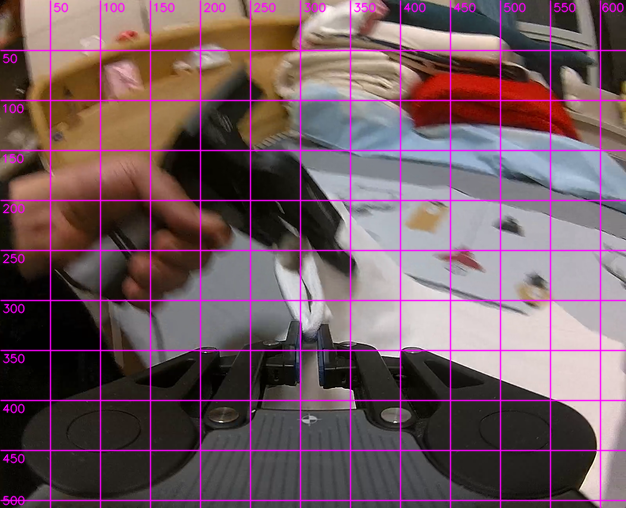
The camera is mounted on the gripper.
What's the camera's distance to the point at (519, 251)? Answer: ~16.5 inches
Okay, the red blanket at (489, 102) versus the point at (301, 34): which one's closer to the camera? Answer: The red blanket at (489, 102)
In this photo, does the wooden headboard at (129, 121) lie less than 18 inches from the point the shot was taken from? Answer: No
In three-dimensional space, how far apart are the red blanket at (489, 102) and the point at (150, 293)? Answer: ~35.7 inches
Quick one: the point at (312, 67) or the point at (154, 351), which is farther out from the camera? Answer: The point at (312, 67)
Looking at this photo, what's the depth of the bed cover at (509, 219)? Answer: ~19.6 inches
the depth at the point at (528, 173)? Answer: ~23.4 inches
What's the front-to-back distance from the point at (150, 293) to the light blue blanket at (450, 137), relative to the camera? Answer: ~24.1 inches
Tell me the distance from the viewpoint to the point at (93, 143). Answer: ~26.8 inches
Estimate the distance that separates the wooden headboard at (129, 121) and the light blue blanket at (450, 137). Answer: ~40.7 inches
